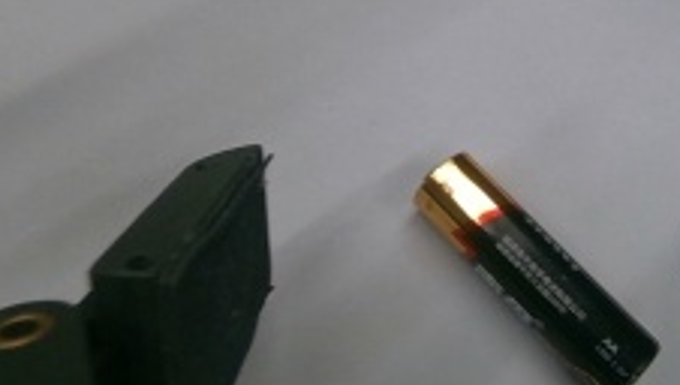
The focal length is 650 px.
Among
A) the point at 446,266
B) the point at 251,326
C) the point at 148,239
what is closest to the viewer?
the point at 148,239

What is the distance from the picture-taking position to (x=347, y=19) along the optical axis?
14.7 cm

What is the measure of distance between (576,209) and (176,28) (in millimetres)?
93

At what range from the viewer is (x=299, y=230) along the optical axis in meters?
0.125

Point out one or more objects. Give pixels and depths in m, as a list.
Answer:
- battery (537, 275): 0.115 m

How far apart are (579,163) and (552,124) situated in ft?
0.035

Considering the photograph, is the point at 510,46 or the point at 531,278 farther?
the point at 510,46

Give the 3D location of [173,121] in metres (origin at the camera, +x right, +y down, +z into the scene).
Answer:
(-0.033, -0.014, 0.133)

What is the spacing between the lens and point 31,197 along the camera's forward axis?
12.5 centimetres

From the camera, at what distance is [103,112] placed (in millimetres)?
133

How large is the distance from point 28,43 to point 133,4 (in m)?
0.022

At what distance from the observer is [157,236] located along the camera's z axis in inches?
2.95

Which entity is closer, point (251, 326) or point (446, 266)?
point (251, 326)

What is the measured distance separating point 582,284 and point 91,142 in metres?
0.096

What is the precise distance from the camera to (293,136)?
133mm

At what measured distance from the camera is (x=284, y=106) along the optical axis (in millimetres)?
136

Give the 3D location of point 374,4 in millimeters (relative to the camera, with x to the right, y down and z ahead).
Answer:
(8, -44, 149)

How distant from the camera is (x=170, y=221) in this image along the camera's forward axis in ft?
0.256
